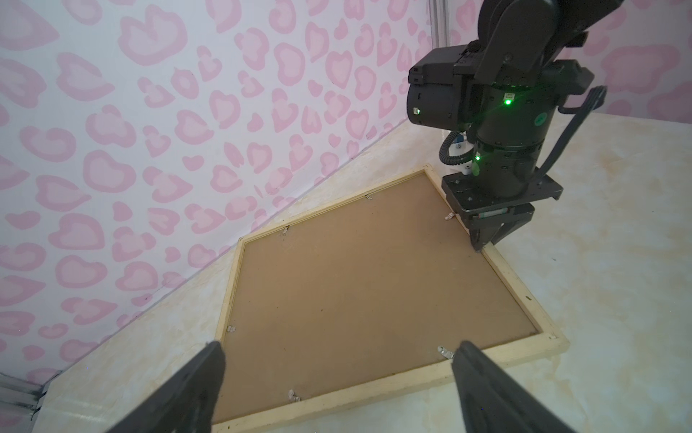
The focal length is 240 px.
Q1. how far left or right do the fingers have to go to be in line with the plain brown backing board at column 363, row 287
A1. 44 millimetres to the right, roughly.

Q2. Tool tip moves 500 millimetres along its heading. Still short of the plain brown backing board afterwards?
A2. no

